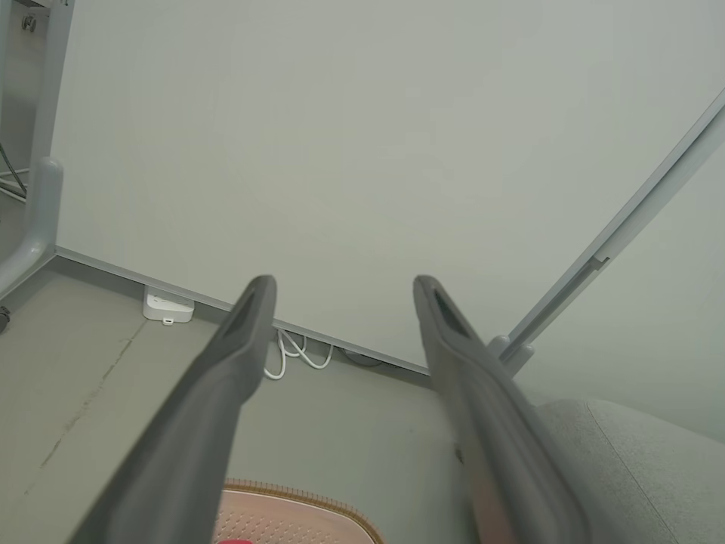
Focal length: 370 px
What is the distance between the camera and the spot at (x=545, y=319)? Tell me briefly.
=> About 0.848 m from the camera.
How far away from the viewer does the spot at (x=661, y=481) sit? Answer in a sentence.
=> That's 0.466 m.
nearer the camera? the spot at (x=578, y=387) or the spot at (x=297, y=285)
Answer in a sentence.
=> It's the spot at (x=297, y=285).
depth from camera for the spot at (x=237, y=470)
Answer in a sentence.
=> The spot at (x=237, y=470) sits about 0.575 m away.
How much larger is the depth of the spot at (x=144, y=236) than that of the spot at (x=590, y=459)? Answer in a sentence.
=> The gap is 0.145 m.
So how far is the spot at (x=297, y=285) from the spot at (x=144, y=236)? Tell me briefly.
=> ~0.292 m
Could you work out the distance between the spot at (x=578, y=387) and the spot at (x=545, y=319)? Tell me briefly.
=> Approximately 0.281 m.
